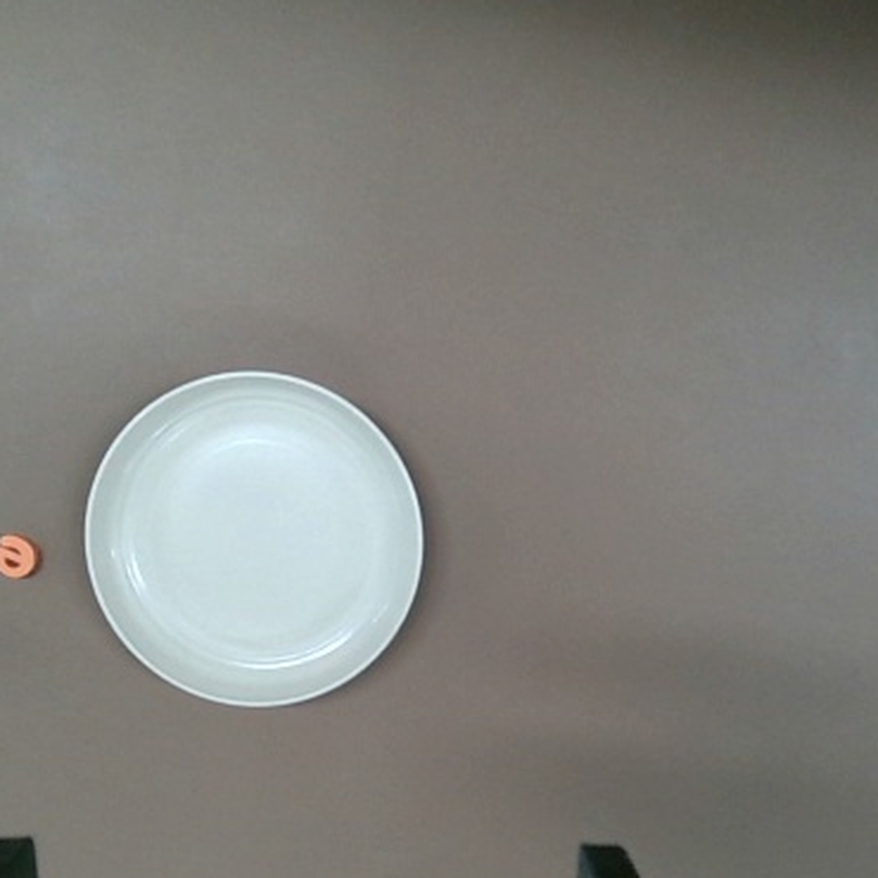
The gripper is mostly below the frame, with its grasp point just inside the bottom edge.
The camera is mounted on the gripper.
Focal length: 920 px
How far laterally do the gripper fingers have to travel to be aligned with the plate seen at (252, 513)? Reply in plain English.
6.0 cm left.
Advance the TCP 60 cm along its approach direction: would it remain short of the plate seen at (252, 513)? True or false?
False.
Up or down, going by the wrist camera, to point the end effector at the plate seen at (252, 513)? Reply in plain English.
Up, as the camera sees it.
